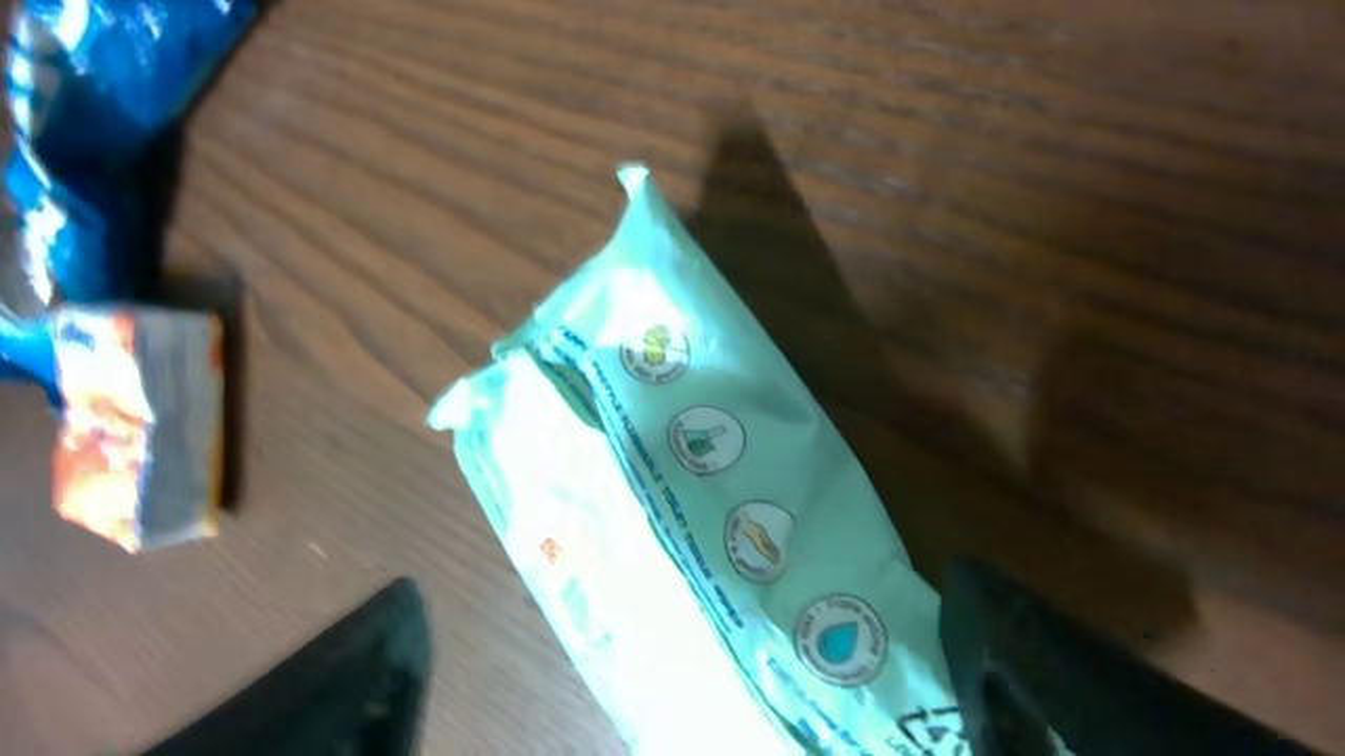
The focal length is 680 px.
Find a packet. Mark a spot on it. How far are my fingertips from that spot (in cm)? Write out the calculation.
Where the fingertips would meet: pixel (665, 625), depth ~ 9.5 cm
Packet: pixel (692, 502), depth ~ 11.1 cm
Forward = object depth - fingertip depth = 11.1 - 9.5 = 1.6 cm
Right of the fingertips ~ 0.4 cm
Down from the fingertips ~ -1.4 cm
Straight-line distance = sqrt(forward**2 + right**2 + down**2) = sqrt(1.6**2 + 0.4**2 + (-1.4)**2) = 2.2 cm
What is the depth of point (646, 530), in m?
0.112
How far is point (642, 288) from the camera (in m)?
0.117
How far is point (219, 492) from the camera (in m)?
0.232
